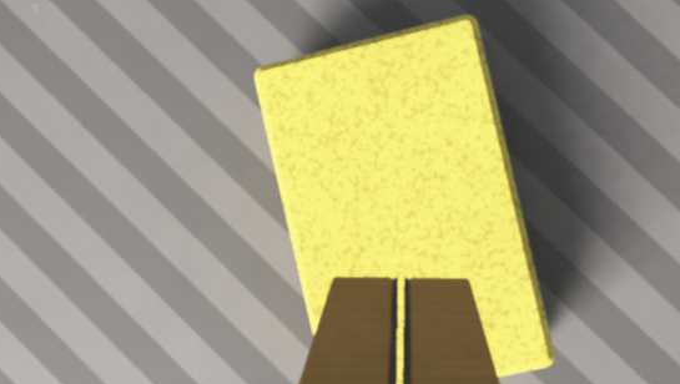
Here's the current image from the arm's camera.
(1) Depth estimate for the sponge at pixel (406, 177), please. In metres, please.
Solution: 0.218 metres
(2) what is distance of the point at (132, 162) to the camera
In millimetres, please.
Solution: 267 millimetres
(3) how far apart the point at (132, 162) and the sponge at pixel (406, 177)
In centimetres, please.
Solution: 10.1 centimetres
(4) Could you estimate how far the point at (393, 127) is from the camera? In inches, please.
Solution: 8.6 inches
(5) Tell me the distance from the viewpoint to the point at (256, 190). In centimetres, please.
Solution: 25.9 centimetres
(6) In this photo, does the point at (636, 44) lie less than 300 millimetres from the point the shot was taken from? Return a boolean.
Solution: true
